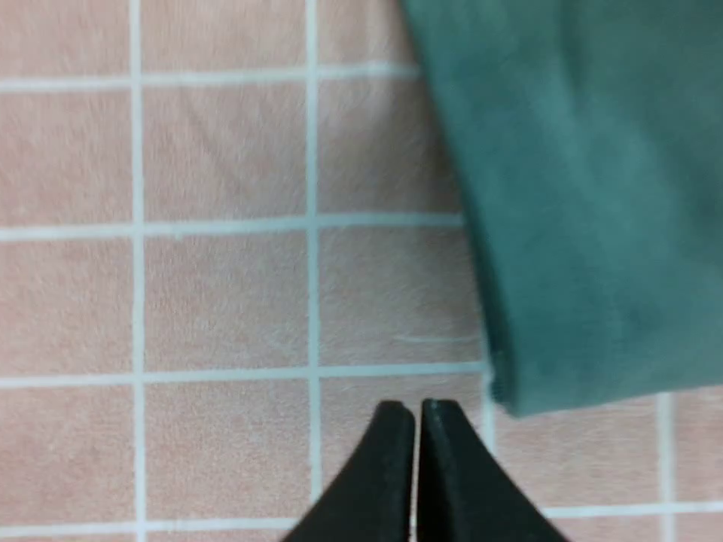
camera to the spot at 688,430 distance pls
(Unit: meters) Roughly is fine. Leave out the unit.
0.18
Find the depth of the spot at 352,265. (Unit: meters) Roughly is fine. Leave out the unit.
0.18
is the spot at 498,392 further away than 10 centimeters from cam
yep
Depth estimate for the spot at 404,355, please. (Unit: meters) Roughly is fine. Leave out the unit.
0.18
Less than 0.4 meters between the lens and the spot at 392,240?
yep
